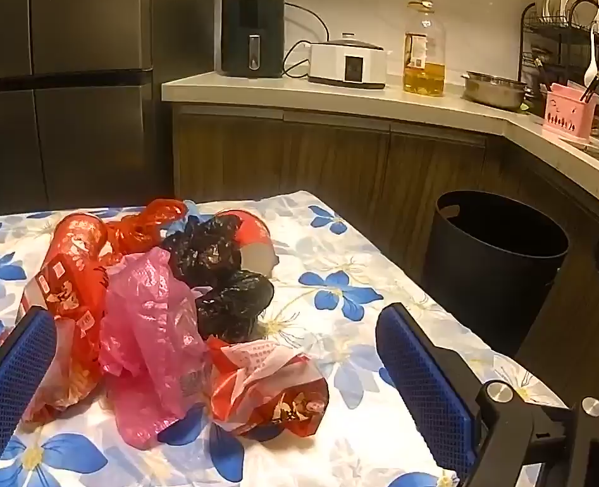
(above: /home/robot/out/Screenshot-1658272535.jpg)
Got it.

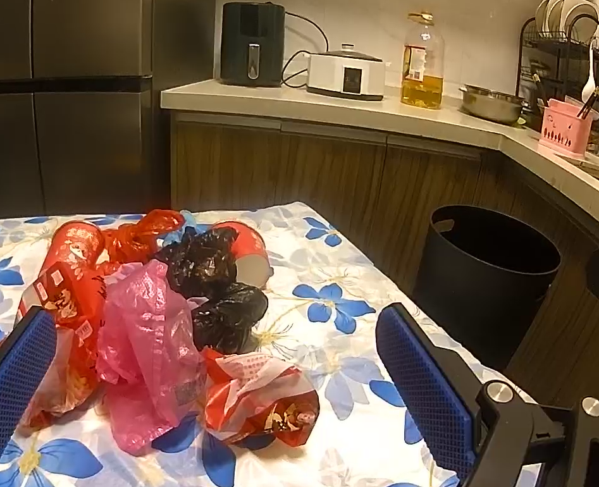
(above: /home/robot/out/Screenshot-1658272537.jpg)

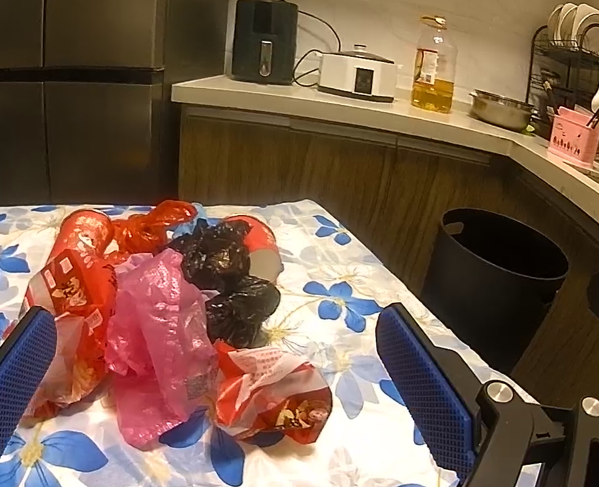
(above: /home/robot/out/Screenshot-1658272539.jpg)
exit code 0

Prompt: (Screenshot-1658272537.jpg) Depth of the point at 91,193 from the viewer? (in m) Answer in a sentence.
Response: It's roughly 0.987 meters from the lens.

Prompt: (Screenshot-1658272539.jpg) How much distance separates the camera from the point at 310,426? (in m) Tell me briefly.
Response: Close to 0.265 meters.

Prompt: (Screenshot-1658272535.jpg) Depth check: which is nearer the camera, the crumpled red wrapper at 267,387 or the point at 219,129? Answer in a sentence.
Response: The crumpled red wrapper at 267,387 sits closer.

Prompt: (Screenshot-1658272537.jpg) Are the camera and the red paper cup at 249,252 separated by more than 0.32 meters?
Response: Yep.

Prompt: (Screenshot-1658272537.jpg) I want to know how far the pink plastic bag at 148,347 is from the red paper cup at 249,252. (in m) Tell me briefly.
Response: Close to 0.204 meters.

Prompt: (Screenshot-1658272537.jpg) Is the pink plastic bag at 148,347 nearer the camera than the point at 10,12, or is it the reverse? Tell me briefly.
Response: Should be the pink plastic bag at 148,347.

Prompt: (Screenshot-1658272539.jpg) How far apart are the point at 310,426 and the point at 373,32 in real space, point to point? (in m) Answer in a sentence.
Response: The distance is about 1.468 meters.

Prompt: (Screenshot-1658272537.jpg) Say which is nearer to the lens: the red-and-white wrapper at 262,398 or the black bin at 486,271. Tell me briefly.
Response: Should be the red-and-white wrapper.

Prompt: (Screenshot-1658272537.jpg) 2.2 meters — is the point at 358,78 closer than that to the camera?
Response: Yep.

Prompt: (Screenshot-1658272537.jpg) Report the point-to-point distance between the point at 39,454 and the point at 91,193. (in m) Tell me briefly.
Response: Roughly 0.931 meters in a straight line.

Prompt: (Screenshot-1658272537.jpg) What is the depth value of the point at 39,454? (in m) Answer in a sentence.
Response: The depth is 0.206 meters.

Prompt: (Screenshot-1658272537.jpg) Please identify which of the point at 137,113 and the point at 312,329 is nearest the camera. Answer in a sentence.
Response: That's the point at 312,329.

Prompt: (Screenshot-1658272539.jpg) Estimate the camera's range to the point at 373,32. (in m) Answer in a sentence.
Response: It's roughly 1.352 meters from the lens.

